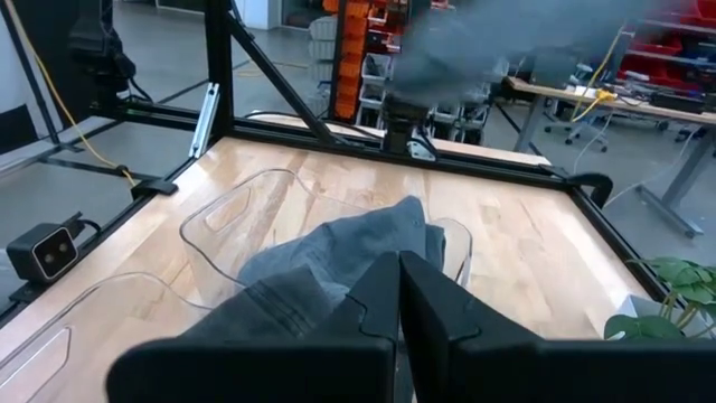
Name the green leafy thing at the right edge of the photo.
a plant
Give me the difference in range between pixel (177,254) and the spot at pixel (324,269), the first being farther. Answer in a sentence.
Pixel (177,254) is more remote from the camera than the spot at pixel (324,269) by 11.0 centimetres.
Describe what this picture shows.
A black robot gripper is over a wooden table with clear plastic bins and grey-blue cloth, with a black frame and a cluttered workshop behind it.
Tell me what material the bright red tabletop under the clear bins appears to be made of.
The tabletop isn't red; it is light brown and looks like wood.
